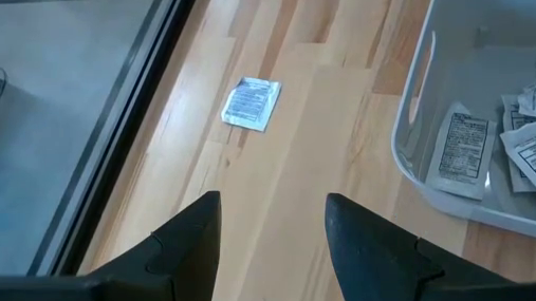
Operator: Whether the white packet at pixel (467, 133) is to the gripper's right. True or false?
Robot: True
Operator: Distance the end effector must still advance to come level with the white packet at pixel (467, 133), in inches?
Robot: Close to 4.7 inches.
